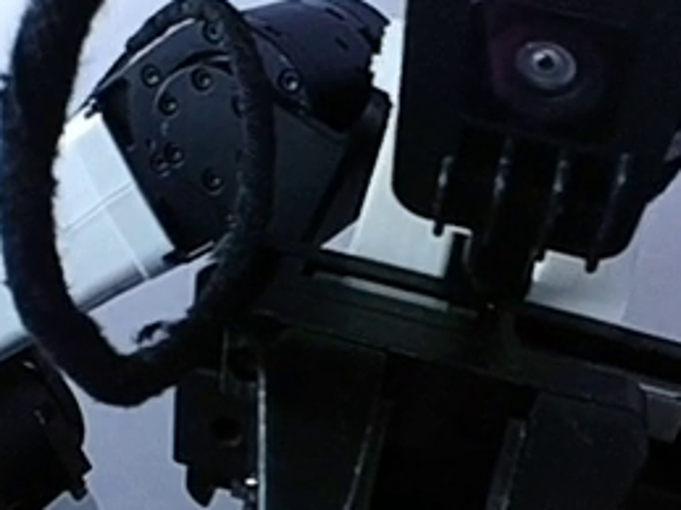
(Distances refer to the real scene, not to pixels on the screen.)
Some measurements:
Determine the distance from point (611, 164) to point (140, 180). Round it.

0.16m.

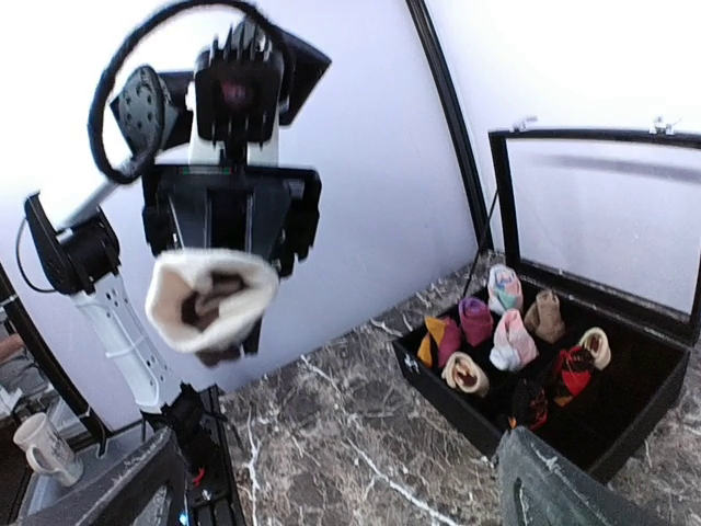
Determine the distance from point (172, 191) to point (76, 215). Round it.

0.26m.

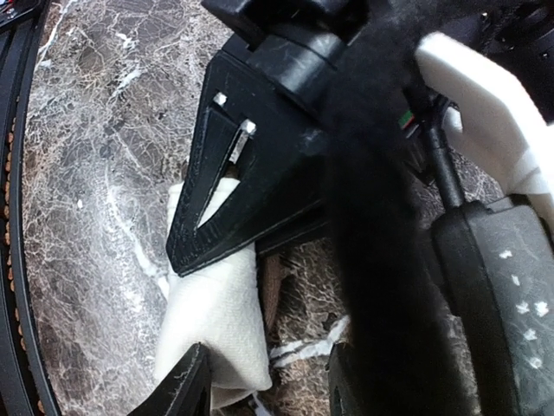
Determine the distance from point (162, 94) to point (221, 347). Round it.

0.15m.

